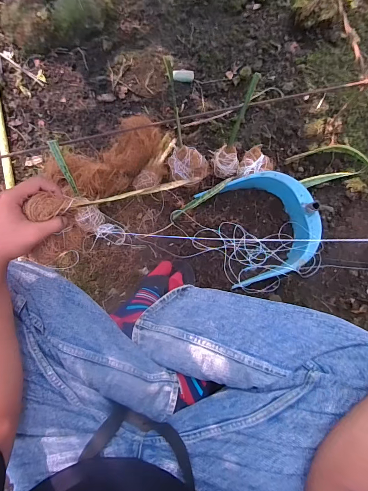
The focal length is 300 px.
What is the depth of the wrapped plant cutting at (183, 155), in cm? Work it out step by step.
Edge pixels: (163, 57), (206, 177)
True size ~ 28.5 cm
Size in pixels = sqrt((206 - 163)**2 + (177 - 57)**2) = 127 px
Depth = focal length * true size / size in pixels = 300 * 28.5 / 127 = 67.3 cm
